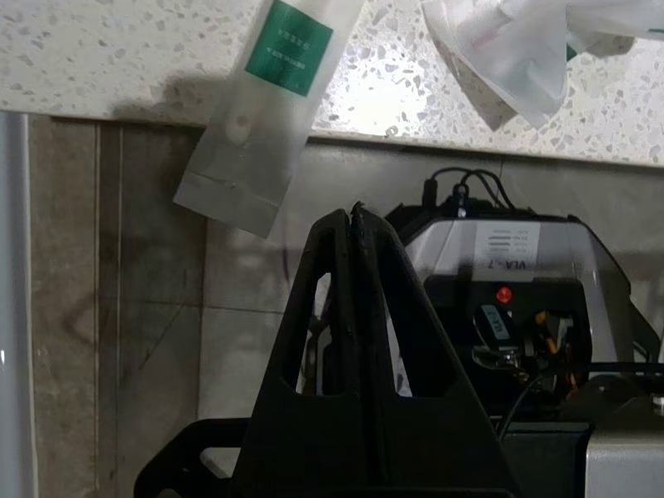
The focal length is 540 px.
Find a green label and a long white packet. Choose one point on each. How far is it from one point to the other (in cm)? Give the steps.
Green label: pixel (295, 37), depth ~ 20.6 cm
Long white packet: pixel (243, 162), depth ~ 21.8 cm
Difference across the image ~ 5.0 cm
Depth difference = 21.8 - 20.6 = 1.2 cm
Total distance = sqrt(difference across the image**2 + depth difference**2) = sqrt(5.0**2 + 1.2**2) = 5.1 cm
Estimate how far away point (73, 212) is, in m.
0.50
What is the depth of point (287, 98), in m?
0.21
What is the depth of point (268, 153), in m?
0.22
